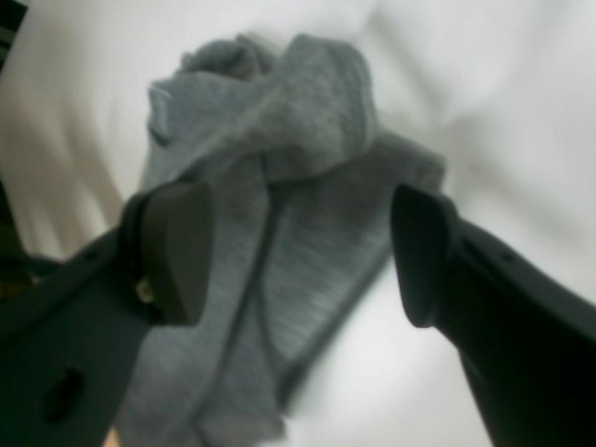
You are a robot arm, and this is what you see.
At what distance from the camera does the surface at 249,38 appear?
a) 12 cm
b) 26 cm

b

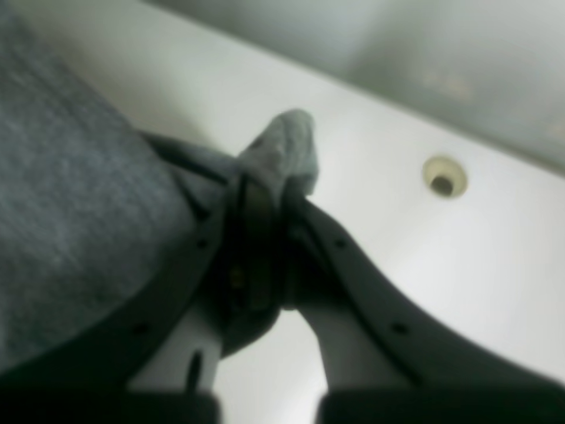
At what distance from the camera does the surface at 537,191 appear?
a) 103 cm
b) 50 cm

b

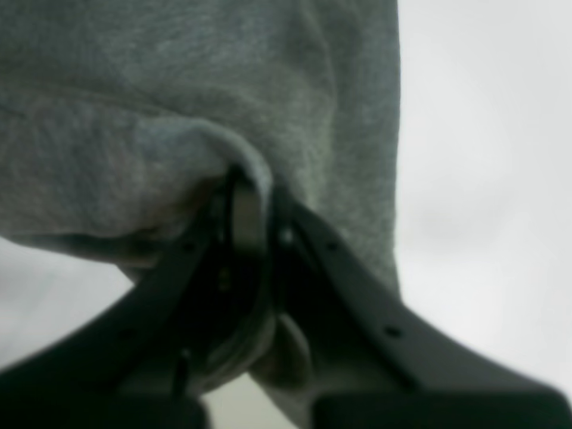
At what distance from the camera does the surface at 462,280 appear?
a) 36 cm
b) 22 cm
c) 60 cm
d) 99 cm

b

